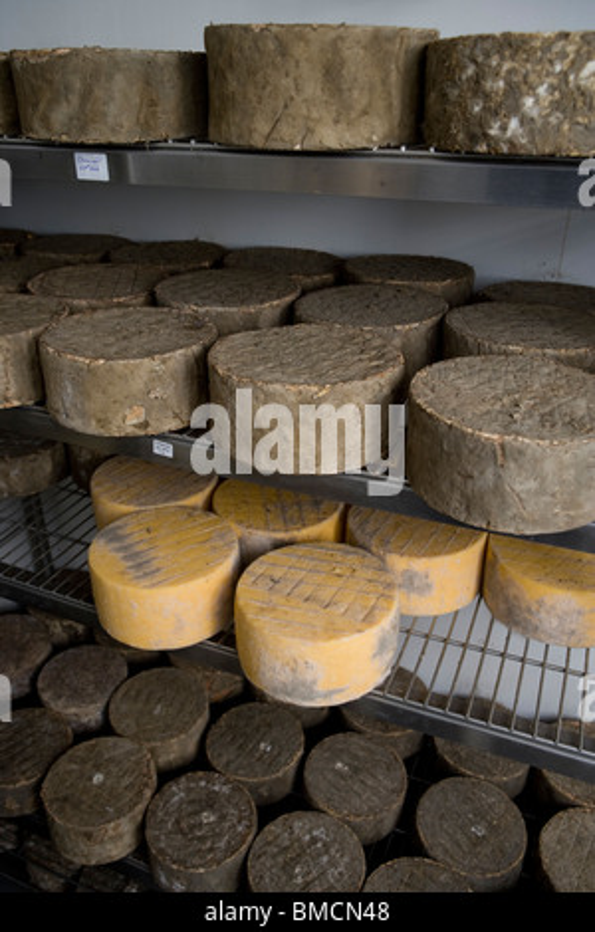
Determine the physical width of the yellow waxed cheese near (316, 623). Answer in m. Around 0.196 meters across.
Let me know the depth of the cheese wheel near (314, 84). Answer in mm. I'd estimate 1126 millimeters.
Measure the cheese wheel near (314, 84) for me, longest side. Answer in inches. 9.2 inches end to end.
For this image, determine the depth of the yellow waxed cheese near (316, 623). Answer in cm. About 120.2 centimeters from the camera.
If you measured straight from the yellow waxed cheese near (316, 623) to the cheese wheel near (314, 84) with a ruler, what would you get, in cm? Looks like 61.2 centimeters.
